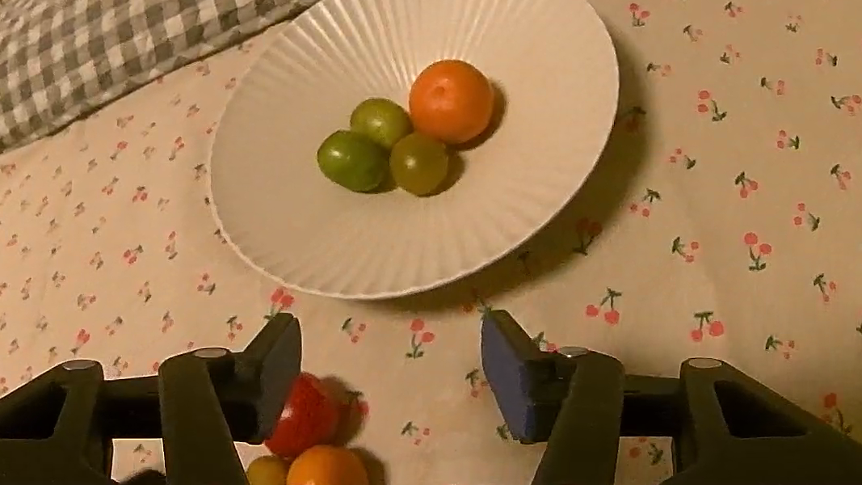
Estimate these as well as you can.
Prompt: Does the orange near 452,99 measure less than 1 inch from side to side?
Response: no

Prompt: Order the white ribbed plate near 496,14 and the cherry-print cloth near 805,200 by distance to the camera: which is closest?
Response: the cherry-print cloth

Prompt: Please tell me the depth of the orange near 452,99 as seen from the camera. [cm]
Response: 28.3 centimetres

